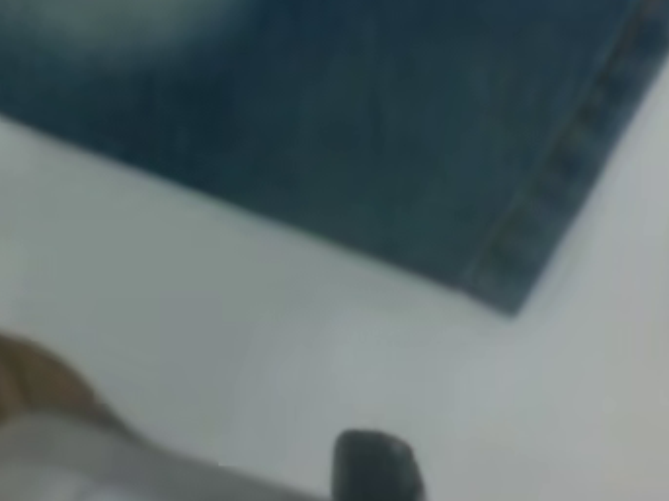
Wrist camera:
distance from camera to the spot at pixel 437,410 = 378 millimeters
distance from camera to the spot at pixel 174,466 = 420 millimeters
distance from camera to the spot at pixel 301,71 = 371 millimeters
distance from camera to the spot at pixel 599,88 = 344 millimeters
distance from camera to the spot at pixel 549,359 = 365 millimeters
